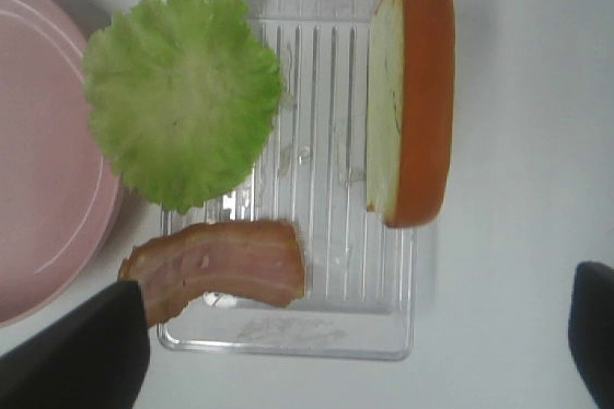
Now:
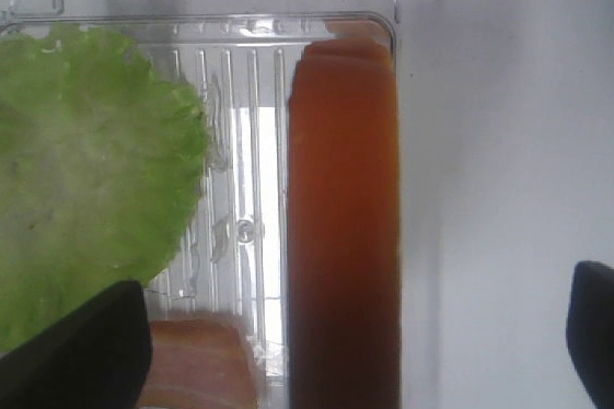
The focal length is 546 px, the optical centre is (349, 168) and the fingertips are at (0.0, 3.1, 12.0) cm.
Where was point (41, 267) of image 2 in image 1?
[176, 154]
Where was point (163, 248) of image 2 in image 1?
[243, 166]
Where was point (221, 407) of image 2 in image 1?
[277, 290]
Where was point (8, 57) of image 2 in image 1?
[184, 0]
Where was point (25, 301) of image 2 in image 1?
[167, 174]
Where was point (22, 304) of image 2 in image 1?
[165, 175]
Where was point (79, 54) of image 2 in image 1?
[220, 9]
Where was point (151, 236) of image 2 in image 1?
[236, 155]
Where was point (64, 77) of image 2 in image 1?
[208, 23]
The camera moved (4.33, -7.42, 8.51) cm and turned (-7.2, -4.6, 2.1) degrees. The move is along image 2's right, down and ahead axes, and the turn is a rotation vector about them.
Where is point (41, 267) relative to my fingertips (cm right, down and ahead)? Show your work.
Same point in image 1: (176, 154)
Lens distortion: small
With the camera's turn undone = (176, 154) rotated by (7.2, 4.6, -2.1) degrees = (220, 91)
Shift in x = 220 - 41 = 179 px
Pixels from centre = 220 - 349 = -129 px
Depth = (focal length * move right - pixels from centre * move ahead) / shift = (546 * 4.33 - (-129) * 8.51) / 179 = (2364.18 - (-1097.79)) / 179 = 3461.97 / 179 = 19.3 cm
Right of the camera = (x - centre x) * depth / focal length = (41 - 349) * 19.3 / 546 = -10.9 cm
Down from the camera = (y - centre y) * depth / focal length = (267 - 168) * 19.3 / 546 = 3.5 cm
From the fingertips = (right, down, depth) - fingertips = (-10.9, 3.5, 19.3) - (0.0, 3.1, 12.0) = (-10.9, 0.4, 7.3) cm
Between the fingers? no
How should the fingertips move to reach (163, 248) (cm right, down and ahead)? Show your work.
Same point in image 1: (243, 166)
Lens distortion: small
With the camera's turn undone = (243, 166) rotated by (7.2, 4.6, -2.1) degrees = (286, 101)
Shift in y = 101 - 248 = -147 px
Pixels from centre = 101 - 168 = -67 px
Depth = (focal length * move down - pixels from centre * move ahead) / shift = (546 * (-7.42) - (-67) * 8.51) / (-147) = (-4051.32 - (-570.17)) / (-147) = -3481.15 / (-147) = 23.7 cm
Right of the camera = (x - centre x) * depth / focal length = (163 - 349) * 23.7 / 546 = -8.1 cm
Down from the camera = (y - centre y) * depth / focal length = (248 - 168) * 23.7 / 546 = 3.5 cm
From the fingertips = (right, down, depth) - fingertips = (-8.1, 3.5, 23.7) - (0.0, 3.1, 12.0) = (-8.1, 0.4, 11.7) cm
Between the fingers? no
